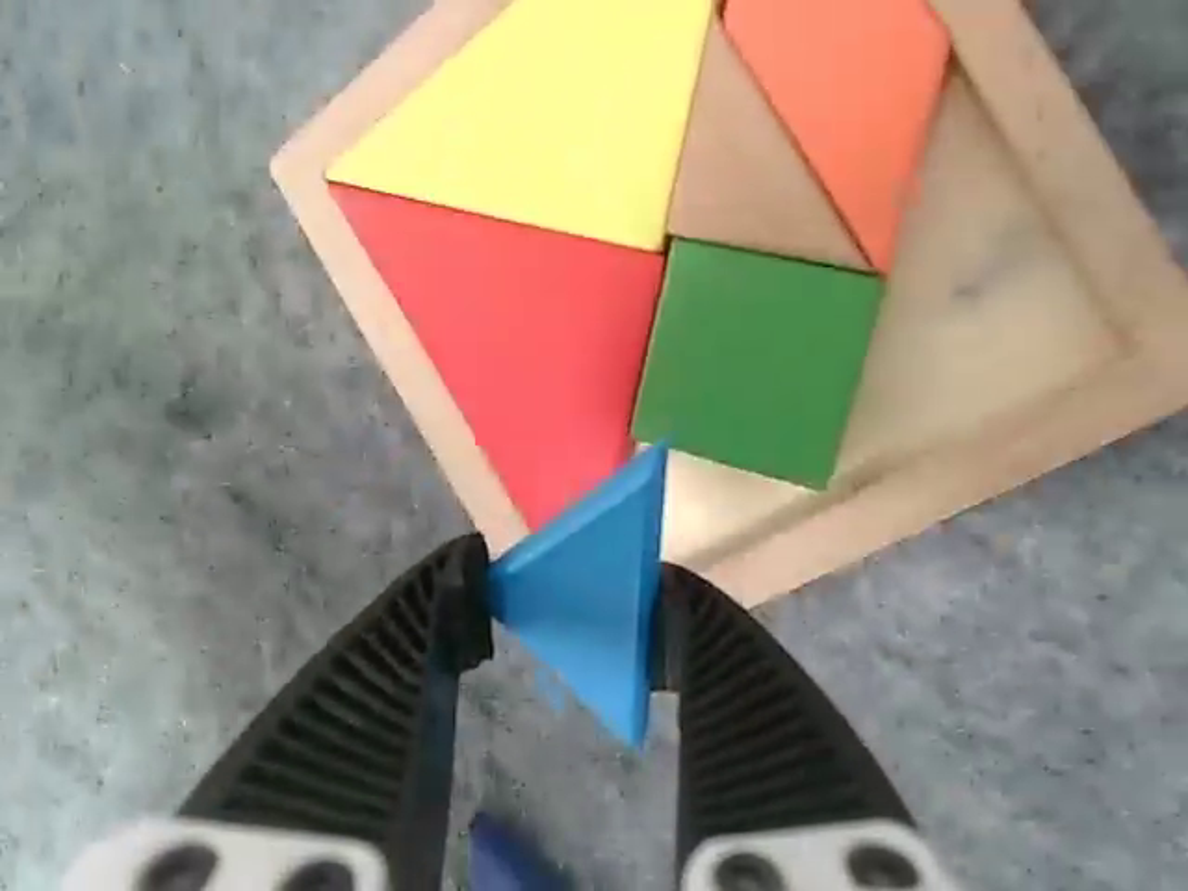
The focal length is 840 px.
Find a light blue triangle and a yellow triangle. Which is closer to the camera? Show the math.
Light blue triangle: pixel (591, 600), depth: about 12.1 cm
Yellow triangle: pixel (539, 121), depth: about 16.9 cm
Compare the depths: 12.1 < 16.9
Closer to the camera: light blue triangle
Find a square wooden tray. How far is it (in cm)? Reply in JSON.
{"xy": [1070, 242], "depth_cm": 14.6}
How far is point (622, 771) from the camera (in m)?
0.19
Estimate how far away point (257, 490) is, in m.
0.23
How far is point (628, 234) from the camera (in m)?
0.17
